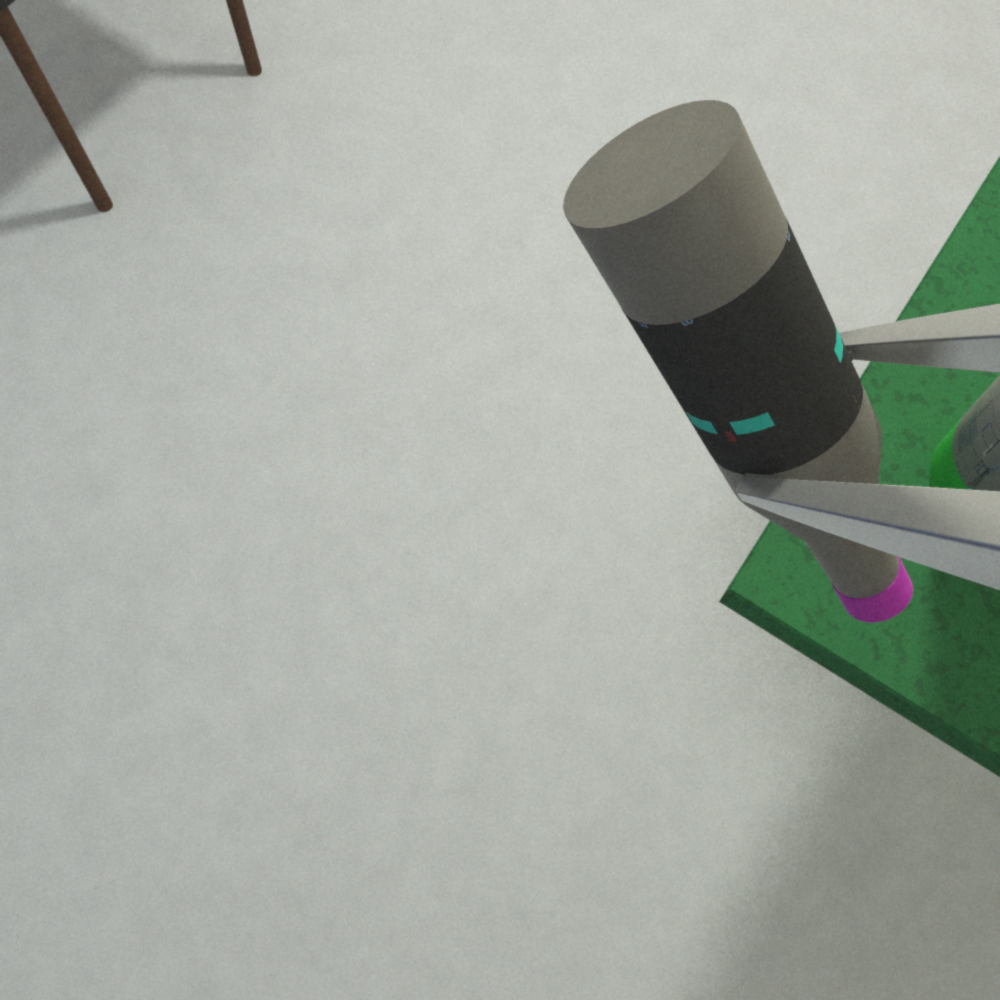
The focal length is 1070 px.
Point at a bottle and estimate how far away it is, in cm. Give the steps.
Position in the image: (736, 321)
Opposite edges: (682, 407), (839, 335)
Apparent size = sqrt((839 - 682)^2 + (407 - 335)^2) = 173 px
True size ≈ 5.8 cm
Distance = focal length * true size / apparent size = 1070 * 5.8 / 173 = 35.9 cm
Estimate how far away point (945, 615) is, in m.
0.70
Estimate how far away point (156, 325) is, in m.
1.76
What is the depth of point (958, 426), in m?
0.70
